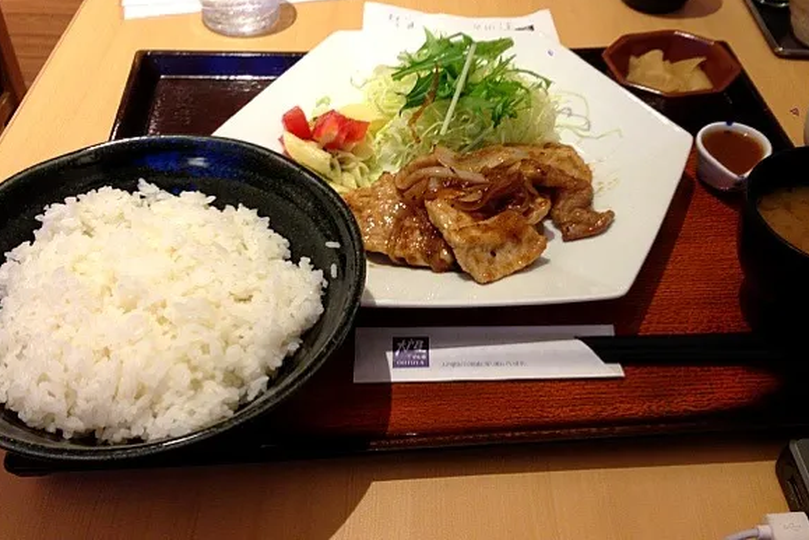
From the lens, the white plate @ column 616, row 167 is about 23.9 inches away.
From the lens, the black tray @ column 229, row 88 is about 26.6 inches away.
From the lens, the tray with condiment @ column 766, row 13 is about 30.4 inches away.
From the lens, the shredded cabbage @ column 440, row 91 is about 25.3 inches away.
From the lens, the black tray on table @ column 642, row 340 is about 20.9 inches away.
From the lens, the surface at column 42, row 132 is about 25.4 inches away.
